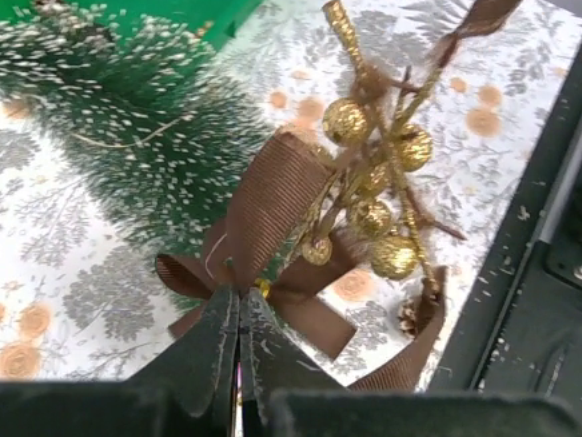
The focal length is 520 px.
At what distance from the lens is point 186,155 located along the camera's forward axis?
0.208 metres

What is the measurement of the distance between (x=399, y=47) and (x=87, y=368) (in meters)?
0.516

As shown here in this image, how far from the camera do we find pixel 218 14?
64.4 centimetres

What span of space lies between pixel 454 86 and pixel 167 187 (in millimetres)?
521

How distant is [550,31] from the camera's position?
707 mm

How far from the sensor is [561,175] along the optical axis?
0.616 meters

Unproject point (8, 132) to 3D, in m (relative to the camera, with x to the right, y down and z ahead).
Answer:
(-0.310, -0.094, 0.547)

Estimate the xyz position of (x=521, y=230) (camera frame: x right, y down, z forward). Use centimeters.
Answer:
(25.0, 1.3, 59.0)

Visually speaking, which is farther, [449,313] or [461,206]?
[461,206]

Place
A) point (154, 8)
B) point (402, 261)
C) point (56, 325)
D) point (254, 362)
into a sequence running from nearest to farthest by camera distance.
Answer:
point (254, 362) → point (402, 261) → point (56, 325) → point (154, 8)

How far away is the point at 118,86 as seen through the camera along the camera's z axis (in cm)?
18.9

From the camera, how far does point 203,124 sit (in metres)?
0.208

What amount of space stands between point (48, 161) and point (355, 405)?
1.891 feet

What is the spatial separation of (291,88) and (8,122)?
12.70 inches

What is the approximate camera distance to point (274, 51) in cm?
63.7

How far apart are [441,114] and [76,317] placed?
46.2 cm

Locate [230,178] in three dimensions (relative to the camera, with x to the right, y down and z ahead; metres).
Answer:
(-0.025, -0.016, 0.211)

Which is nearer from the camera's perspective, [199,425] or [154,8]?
[199,425]

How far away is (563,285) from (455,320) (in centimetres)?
12.4

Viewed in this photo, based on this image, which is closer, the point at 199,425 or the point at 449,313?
the point at 199,425

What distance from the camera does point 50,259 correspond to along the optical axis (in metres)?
0.496

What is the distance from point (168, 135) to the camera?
0.671 feet

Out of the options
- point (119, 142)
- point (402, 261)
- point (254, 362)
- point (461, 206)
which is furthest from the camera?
point (461, 206)
